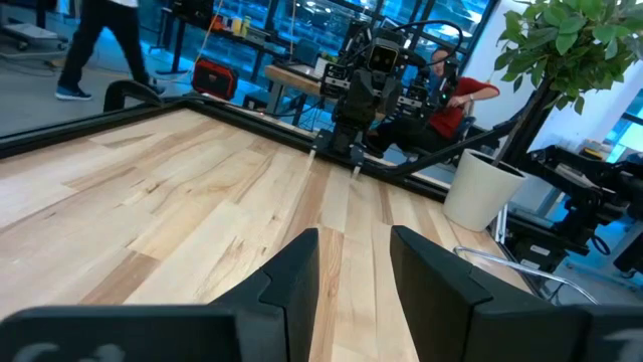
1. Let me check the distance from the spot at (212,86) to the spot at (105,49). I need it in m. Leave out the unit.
1.9
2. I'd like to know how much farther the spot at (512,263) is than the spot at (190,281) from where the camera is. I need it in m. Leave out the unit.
0.3
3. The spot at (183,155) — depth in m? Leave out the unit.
0.5
